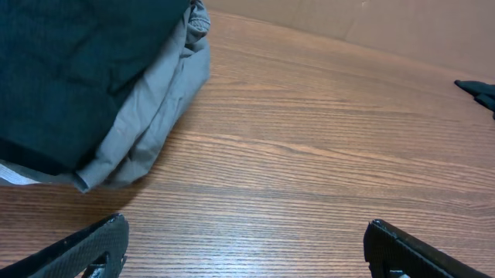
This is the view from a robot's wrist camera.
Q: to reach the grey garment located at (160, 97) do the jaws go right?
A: nope
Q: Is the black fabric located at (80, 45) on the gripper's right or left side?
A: Left, no doubt.
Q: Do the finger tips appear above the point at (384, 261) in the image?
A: Yep.
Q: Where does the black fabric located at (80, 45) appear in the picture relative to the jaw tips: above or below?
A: In the picture, the black fabric located at (80, 45) is above the jaw tips.
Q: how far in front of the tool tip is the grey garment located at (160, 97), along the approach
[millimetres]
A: Roughly 114 millimetres ahead of the tips.
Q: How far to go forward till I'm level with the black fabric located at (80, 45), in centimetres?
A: 8.2 centimetres forward.
